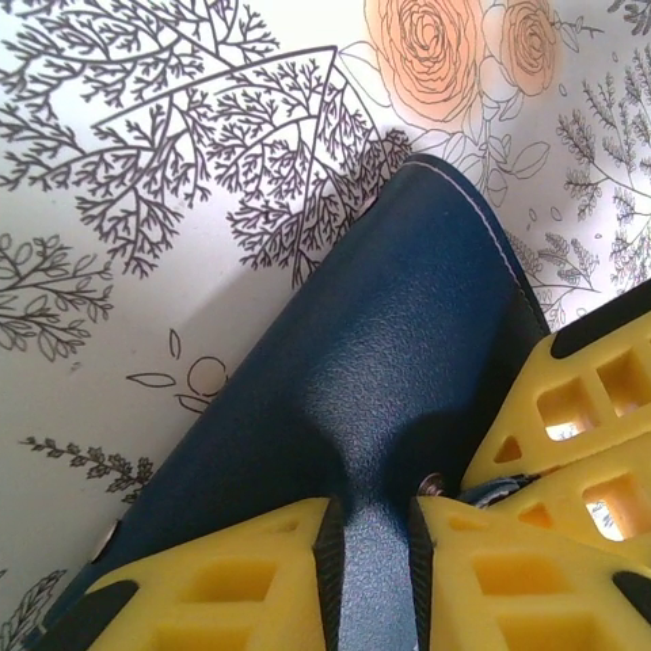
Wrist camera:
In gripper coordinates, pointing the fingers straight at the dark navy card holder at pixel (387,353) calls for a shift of 0.3cm right and 2.2cm up.
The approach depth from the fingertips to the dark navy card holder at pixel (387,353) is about 2.1cm.
